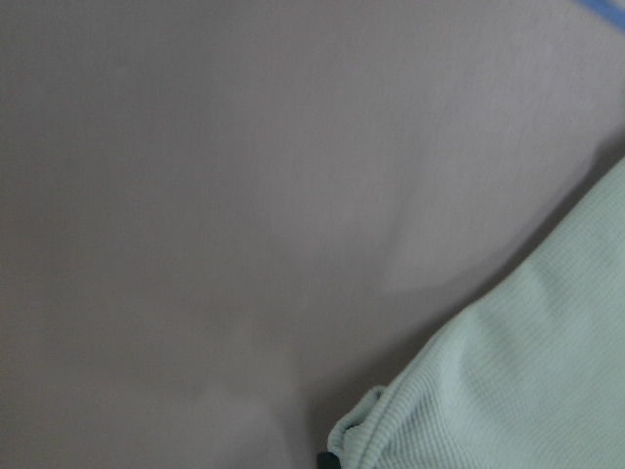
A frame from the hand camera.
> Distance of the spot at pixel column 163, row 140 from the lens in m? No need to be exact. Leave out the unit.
0.18
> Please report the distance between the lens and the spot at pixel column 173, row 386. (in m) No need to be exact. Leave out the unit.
0.17
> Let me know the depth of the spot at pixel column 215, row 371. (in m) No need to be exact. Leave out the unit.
0.17
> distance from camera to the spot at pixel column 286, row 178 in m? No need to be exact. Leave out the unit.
0.18
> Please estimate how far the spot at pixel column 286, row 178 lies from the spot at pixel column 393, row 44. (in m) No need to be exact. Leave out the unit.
0.07
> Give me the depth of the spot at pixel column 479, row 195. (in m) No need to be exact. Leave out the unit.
0.19
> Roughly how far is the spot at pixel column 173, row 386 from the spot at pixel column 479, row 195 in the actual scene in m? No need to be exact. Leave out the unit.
0.14
